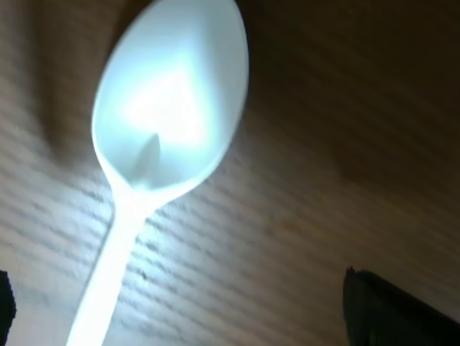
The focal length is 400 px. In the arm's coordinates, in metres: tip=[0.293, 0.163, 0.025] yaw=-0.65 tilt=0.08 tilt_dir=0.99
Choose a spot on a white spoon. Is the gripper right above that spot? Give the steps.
White spoon: pixel (172, 94)
Going straight down, the gripper lands at: (171, 208)
Gap right in the image ≈ 0.000 m
Gap up in the image ≈ 0.040 m
Image right, in the arm's axes = (cos(yaw), sin(yaw)) = (cos(-0.65), sin(-0.65)) = (0.796, -0.605)
Image up, in the arm's axes = (-sin(yaw), cos(yaw)) = (0.605, 0.796)
Move = gap right · image right + gap up · image up = 0.000 · (0.796, -0.605) + 0.040 · (0.605, 0.796) = (0.024, 0.032) m
New position = tip + move = (0.293, 0.163) + (0.024, 0.032) = (0.317, 0.195) m
Length of the move = √(0.024² + 0.032²) = 0.040 m
Lined up (within 0.02 m)? 0.040 ≥ 0.02, so no
